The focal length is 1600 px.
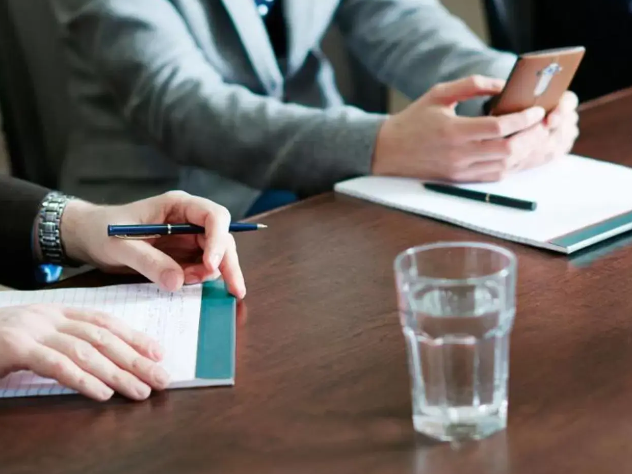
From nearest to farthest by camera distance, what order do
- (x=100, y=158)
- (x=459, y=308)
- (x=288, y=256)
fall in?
1. (x=459, y=308)
2. (x=288, y=256)
3. (x=100, y=158)

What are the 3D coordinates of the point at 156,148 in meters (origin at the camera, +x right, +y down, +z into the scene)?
(-0.20, -0.11, 2.03)

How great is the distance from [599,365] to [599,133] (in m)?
0.66

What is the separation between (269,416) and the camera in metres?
1.11

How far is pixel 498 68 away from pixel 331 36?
1.09ft

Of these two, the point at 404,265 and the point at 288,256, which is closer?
the point at 404,265

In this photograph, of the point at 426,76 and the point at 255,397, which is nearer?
the point at 255,397

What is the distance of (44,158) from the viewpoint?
6.63ft

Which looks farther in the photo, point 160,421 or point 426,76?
point 426,76

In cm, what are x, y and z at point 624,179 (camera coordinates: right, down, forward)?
(31, -6, 158)

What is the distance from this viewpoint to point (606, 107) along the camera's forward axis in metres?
1.88

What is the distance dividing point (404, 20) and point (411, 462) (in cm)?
123

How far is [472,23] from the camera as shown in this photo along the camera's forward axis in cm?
396

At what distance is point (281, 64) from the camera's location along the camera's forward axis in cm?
215

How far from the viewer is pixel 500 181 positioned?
1.60 m

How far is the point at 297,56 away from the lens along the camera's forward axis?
2142 millimetres

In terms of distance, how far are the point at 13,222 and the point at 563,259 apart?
49cm

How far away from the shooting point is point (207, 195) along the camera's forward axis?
2013 mm

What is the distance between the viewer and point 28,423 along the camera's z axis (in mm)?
1116

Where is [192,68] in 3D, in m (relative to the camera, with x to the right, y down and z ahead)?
(-0.15, -0.20, 1.91)

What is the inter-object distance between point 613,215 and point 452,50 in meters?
0.68

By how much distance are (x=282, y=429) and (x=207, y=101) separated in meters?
0.85

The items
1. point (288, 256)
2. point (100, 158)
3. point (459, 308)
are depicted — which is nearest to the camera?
point (459, 308)
